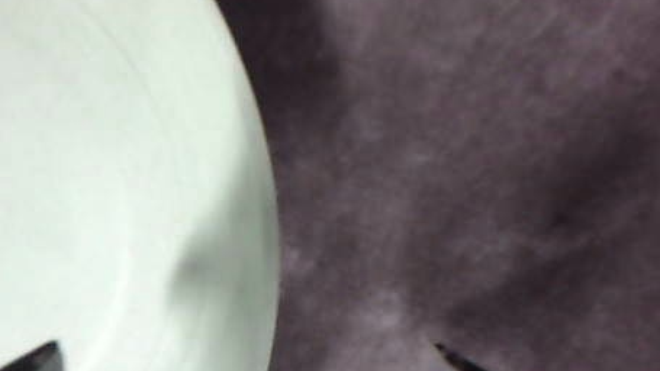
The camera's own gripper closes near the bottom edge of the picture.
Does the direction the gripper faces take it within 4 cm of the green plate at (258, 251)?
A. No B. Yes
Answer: B.
